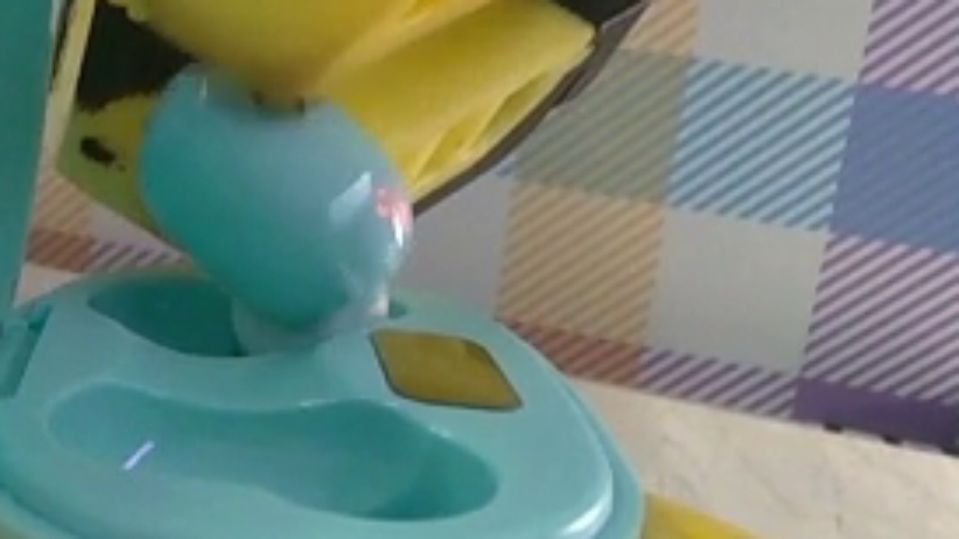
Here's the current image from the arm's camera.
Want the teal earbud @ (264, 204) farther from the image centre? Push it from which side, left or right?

Right.

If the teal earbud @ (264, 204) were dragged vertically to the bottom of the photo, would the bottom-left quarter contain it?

Yes.

